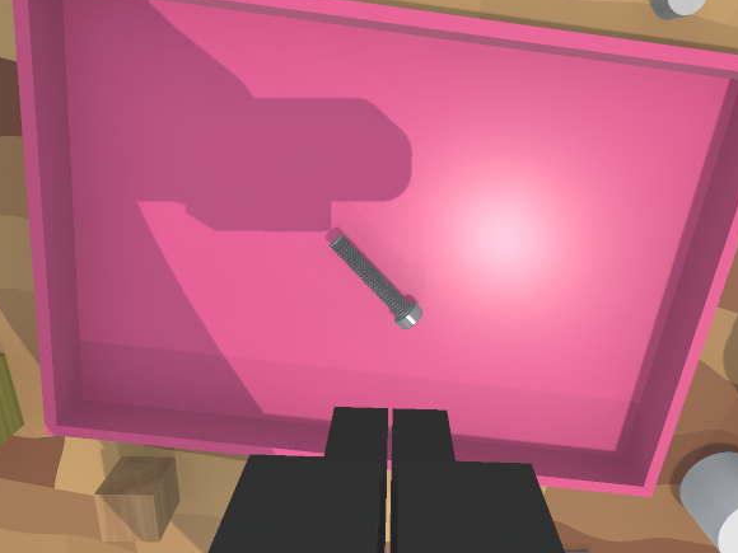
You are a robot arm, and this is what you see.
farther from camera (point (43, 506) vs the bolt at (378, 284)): Point (43, 506)
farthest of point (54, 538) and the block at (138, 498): Point (54, 538)
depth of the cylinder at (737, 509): 23 cm
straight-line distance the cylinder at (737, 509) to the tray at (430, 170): 20 cm
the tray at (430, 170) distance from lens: 21 cm
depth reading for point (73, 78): 20 cm
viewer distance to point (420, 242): 22 cm
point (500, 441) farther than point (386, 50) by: 5 cm
